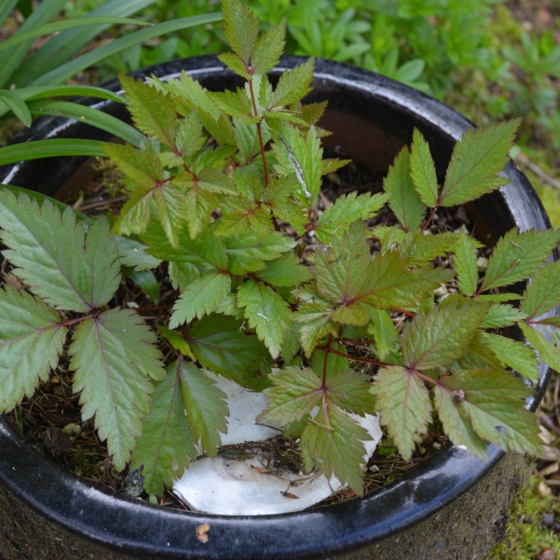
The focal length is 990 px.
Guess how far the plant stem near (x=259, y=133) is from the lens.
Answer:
54.7 centimetres
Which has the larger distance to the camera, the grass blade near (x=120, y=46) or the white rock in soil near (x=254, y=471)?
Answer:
the grass blade
